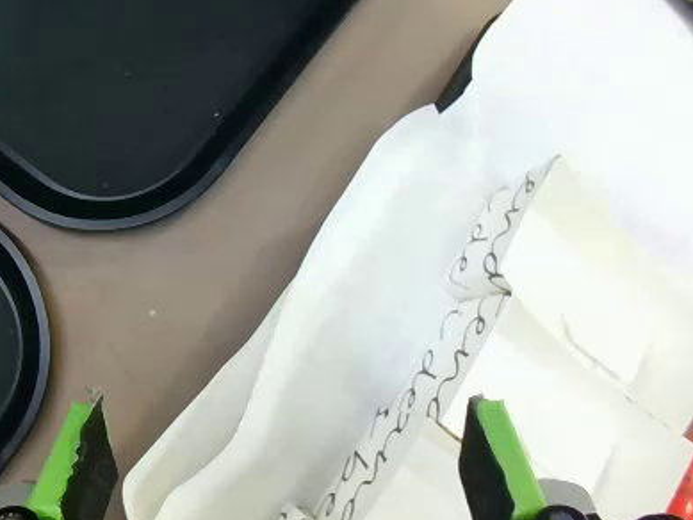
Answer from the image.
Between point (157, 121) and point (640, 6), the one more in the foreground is point (157, 121).
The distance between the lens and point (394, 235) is 0.224 meters.
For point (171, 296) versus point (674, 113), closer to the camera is point (171, 296).
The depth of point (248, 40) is 0.228 meters.
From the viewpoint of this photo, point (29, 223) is 0.208 meters away.
